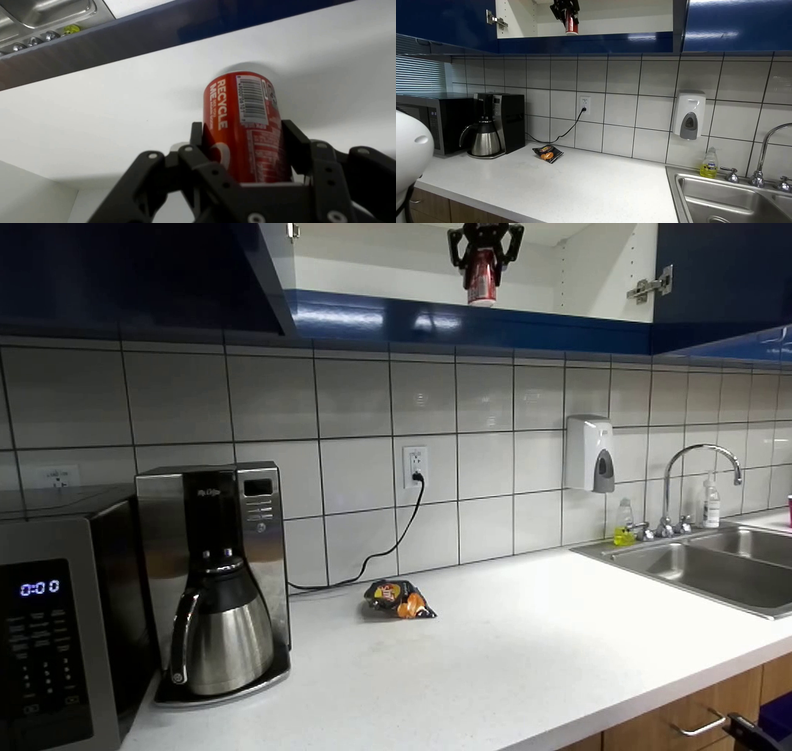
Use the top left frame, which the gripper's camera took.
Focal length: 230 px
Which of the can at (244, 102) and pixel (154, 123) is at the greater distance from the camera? pixel (154, 123)
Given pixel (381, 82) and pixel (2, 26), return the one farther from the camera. pixel (2, 26)
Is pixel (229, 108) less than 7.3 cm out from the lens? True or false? False
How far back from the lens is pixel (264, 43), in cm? 16.3
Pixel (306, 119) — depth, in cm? 23.1
